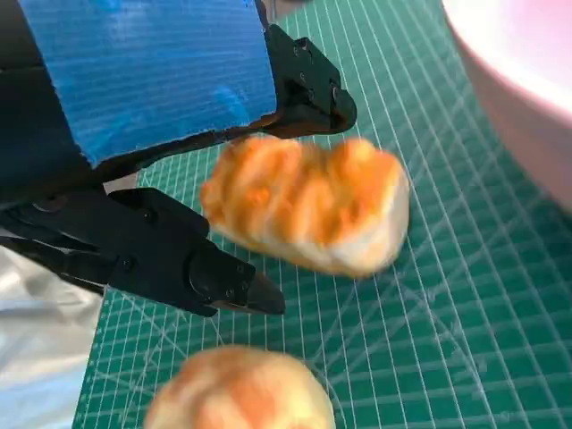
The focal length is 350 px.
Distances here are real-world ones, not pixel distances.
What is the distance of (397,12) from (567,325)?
24.6 cm

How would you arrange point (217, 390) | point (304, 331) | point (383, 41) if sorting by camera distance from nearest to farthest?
point (217, 390) < point (304, 331) < point (383, 41)

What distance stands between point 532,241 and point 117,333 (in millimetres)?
227

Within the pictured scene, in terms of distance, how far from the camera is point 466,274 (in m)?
0.144

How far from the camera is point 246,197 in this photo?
0.162 meters

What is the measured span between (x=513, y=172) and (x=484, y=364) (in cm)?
8.7

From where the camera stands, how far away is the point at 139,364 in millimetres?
196

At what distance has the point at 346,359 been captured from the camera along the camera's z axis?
0.485ft

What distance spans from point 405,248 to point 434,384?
59mm

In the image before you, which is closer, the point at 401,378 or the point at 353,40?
the point at 401,378

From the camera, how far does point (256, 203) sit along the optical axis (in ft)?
0.519

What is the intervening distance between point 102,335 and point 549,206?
0.252 meters

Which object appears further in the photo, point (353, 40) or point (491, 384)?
point (353, 40)

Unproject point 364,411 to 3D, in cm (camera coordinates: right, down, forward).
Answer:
(3.1, 7.5, 13.4)

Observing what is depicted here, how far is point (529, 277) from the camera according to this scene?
13.3 cm

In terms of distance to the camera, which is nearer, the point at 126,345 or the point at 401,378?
the point at 401,378

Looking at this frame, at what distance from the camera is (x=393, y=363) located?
13.9 cm

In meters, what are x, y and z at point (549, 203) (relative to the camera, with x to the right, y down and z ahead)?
(0.110, -0.006, 0.144)

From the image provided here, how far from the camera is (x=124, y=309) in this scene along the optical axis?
225 millimetres

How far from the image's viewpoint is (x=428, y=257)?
15.5 cm

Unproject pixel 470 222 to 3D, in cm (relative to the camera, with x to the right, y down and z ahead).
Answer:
(8.3, 0.2, 15.5)

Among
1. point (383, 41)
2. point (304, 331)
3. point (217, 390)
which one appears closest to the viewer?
point (217, 390)

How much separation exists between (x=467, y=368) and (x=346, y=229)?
0.067 m
